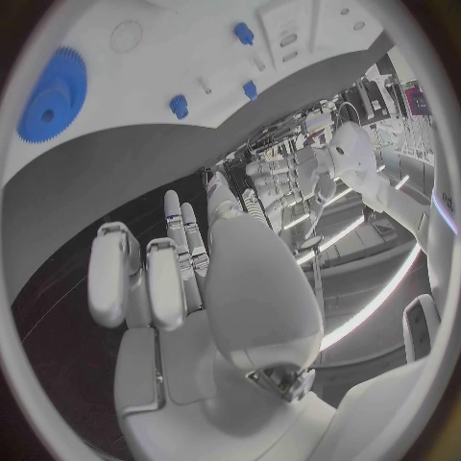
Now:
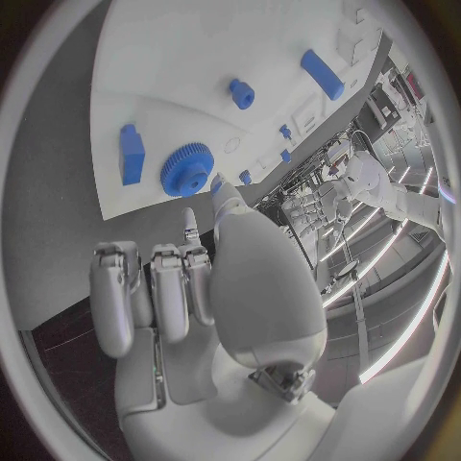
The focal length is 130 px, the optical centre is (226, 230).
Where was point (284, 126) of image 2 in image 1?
[243, 25]
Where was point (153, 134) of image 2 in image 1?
out of view
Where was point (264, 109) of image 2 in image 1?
out of view
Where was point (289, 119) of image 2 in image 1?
[252, 16]
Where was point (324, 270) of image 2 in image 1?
[287, 237]
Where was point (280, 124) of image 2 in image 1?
[235, 19]
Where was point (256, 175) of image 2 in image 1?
[205, 109]
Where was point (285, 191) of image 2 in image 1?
[253, 151]
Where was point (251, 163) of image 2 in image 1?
[185, 83]
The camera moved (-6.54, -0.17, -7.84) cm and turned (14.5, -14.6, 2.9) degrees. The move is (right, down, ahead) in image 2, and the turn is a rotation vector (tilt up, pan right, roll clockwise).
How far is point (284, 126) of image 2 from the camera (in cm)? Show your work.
Same point in image 1: (243, 25)
Lens distortion: too large to triangulate
Depth ≈ 16.8 cm
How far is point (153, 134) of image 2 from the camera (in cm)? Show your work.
Same point in image 1: out of view, so can't triangulate
Depth ≈ 7.7 cm
